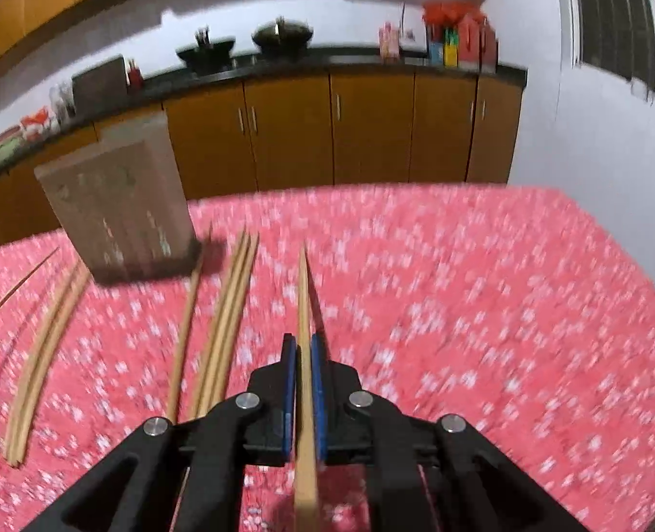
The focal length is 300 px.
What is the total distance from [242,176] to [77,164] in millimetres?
1243

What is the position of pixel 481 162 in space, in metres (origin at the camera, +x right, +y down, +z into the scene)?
(0.910, -0.600, 1.509)

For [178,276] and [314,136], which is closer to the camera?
[178,276]

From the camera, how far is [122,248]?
231mm

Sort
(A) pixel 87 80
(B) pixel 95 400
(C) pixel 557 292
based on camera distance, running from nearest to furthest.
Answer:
(B) pixel 95 400
(C) pixel 557 292
(A) pixel 87 80

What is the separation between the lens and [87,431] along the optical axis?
0.13m

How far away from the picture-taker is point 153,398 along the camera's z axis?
0.538ft

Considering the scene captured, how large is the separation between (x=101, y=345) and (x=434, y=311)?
28.0 cm

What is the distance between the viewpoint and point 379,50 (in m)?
1.48

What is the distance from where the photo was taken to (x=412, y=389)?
174 millimetres

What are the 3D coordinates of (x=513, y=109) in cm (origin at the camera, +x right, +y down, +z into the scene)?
(110.0, -89.8, 130.6)

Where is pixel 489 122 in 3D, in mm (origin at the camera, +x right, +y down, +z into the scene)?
(920, -794, 1343)

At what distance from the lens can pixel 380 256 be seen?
0.28m

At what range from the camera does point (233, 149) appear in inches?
48.84

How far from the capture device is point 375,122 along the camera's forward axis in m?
1.28

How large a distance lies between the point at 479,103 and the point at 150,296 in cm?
167.7

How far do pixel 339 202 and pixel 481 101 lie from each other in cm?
145.2

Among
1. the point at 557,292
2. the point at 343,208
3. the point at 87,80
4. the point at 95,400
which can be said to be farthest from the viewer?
the point at 87,80

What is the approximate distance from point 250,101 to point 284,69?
20.4cm

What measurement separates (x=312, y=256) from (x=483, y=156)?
5.391ft

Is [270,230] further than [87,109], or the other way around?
[87,109]

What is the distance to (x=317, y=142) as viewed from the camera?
51.44 inches

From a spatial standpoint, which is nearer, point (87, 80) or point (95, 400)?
point (95, 400)
